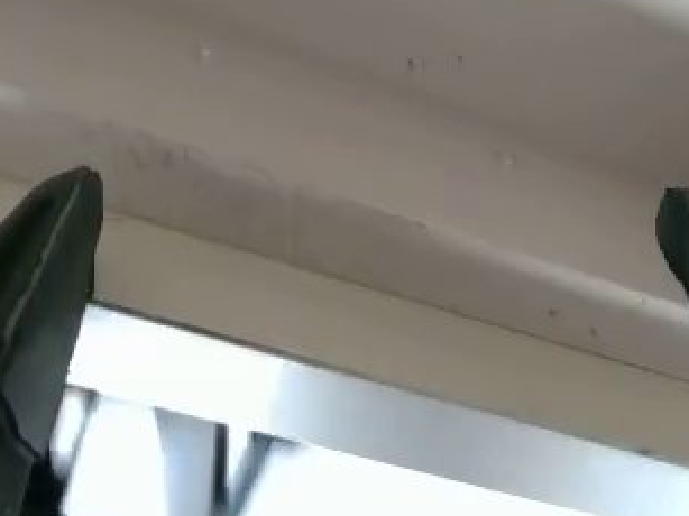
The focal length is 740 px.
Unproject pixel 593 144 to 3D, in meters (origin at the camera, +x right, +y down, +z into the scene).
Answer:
(0.102, -0.047, 0.302)

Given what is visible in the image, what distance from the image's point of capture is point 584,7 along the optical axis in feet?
0.919

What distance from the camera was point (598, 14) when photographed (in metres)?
0.282

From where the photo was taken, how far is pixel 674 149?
1.009ft

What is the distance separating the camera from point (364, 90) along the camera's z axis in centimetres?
27.6

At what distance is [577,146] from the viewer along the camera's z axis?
302 mm

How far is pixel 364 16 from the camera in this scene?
0.273 metres

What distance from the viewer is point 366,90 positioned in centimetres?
27.7

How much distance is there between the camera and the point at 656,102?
299 millimetres

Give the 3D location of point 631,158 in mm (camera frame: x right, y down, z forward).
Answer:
(119, -42, 306)

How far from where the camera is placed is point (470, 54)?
0.282m

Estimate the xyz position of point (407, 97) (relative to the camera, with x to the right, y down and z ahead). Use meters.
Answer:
(0.024, -0.063, 0.285)
